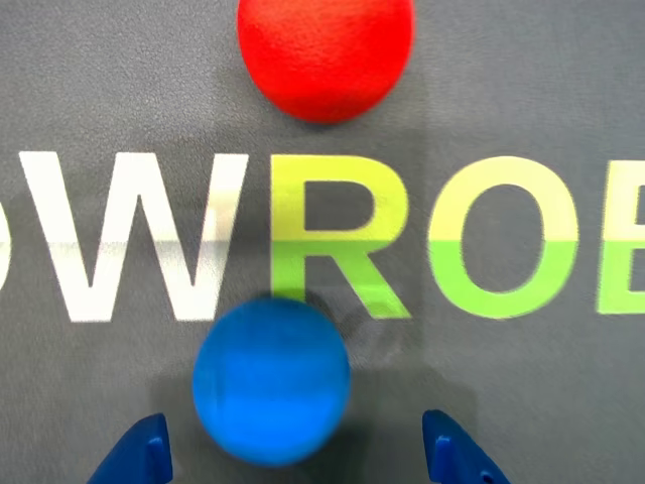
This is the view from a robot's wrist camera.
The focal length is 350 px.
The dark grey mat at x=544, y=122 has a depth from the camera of 99 mm.
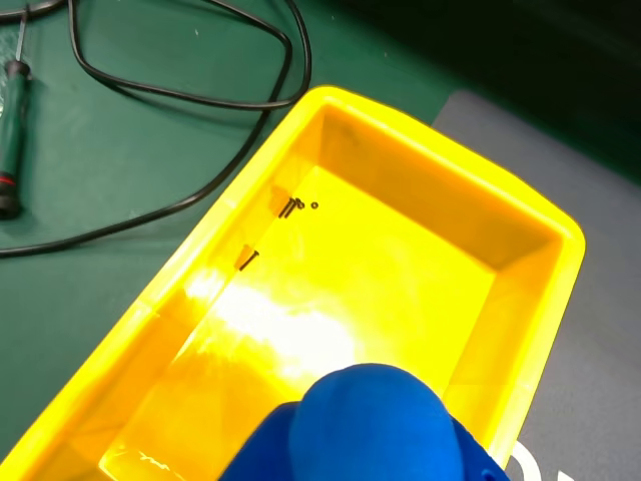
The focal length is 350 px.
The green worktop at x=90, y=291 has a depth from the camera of 188 mm.
